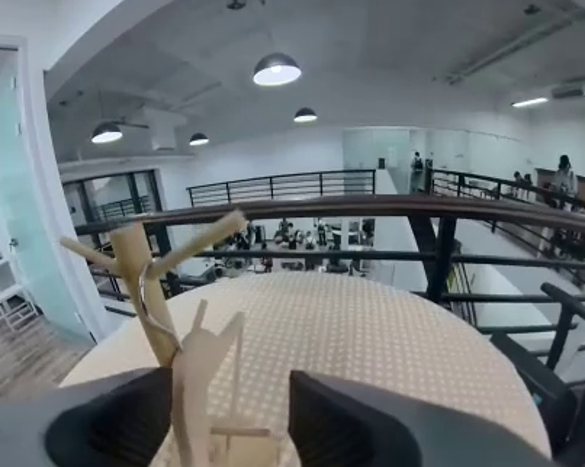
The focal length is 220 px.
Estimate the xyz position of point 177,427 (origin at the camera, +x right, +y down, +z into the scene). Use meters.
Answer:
(-0.085, 0.162, 0.122)

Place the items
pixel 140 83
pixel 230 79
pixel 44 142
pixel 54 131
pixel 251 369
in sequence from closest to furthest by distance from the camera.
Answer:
1. pixel 251 369
2. pixel 44 142
3. pixel 54 131
4. pixel 140 83
5. pixel 230 79

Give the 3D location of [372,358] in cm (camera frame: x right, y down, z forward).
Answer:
(18.2, 25.6, 42.7)

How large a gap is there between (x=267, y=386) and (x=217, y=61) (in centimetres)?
512.7

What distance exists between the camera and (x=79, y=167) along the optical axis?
3057 mm

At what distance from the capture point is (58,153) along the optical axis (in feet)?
8.336

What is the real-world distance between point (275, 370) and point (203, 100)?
6.561 m

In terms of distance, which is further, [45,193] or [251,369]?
[45,193]

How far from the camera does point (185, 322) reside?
54.8 cm

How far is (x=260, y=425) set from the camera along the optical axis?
0.281m

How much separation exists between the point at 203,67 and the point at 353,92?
12.233ft

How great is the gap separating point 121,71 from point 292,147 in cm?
470.2

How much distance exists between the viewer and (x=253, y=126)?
6.143m

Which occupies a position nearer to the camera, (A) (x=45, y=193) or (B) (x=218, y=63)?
(A) (x=45, y=193)

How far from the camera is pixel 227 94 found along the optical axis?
17.483 ft

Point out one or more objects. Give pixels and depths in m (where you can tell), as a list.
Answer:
- tan dotted cloth (399, 341): 0.469 m
- little branchy wooden coat rack (135, 253): 0.103 m
- wire hook (145, 300)

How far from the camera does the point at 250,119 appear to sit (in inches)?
237.52

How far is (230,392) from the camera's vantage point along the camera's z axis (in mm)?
345
